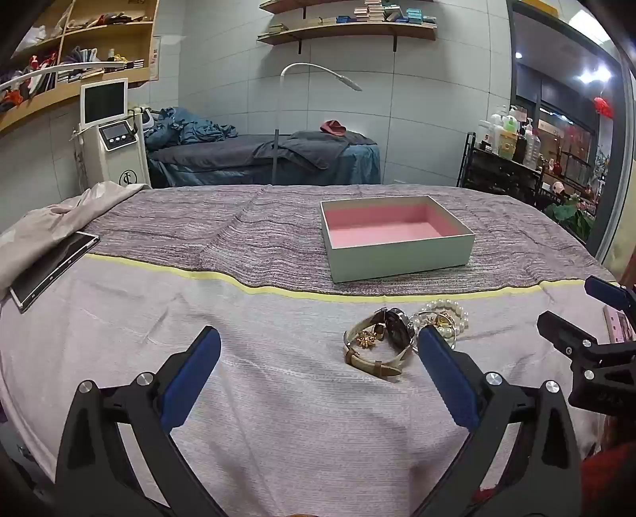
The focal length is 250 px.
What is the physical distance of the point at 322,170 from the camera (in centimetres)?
95.5

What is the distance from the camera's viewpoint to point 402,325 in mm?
195

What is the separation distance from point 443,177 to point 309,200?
117.6 cm

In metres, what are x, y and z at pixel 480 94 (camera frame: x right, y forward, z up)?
(0.932, 0.925, 0.922)

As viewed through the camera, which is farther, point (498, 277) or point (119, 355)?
point (498, 277)

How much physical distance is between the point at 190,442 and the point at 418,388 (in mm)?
177

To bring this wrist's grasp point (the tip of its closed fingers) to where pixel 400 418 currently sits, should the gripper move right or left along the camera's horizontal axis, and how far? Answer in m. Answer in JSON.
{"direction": "right", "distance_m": 0.060}

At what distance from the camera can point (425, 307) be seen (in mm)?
243

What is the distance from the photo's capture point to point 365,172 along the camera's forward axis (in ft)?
3.60

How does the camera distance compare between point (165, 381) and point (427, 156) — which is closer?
point (165, 381)

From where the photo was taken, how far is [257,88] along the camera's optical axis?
1569mm

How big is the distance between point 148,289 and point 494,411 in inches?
13.04

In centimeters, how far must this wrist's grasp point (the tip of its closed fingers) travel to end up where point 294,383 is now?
7.5

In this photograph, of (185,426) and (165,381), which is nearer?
(165,381)

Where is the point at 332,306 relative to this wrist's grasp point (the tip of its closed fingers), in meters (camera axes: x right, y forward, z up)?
(0.017, 0.126, -0.018)

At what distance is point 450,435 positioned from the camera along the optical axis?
4.74 inches

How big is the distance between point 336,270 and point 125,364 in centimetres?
25.0

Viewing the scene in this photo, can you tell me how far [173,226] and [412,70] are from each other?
1.49 meters

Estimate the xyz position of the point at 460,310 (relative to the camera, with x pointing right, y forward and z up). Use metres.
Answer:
(0.155, 0.229, -0.058)

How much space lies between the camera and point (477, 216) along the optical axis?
1.376 feet

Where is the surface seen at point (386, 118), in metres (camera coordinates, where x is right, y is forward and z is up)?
(0.430, 1.290, 0.852)

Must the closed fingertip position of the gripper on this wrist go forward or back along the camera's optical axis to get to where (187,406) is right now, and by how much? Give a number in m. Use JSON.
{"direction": "back", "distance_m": 0.065}

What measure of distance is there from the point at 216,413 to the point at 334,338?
0.12 meters

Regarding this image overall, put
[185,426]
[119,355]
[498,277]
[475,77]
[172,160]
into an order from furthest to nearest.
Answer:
[172,160] → [475,77] → [498,277] → [119,355] → [185,426]

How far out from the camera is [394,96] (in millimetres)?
1193

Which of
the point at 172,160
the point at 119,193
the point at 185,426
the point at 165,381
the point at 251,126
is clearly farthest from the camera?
the point at 251,126

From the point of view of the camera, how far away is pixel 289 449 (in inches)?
4.97
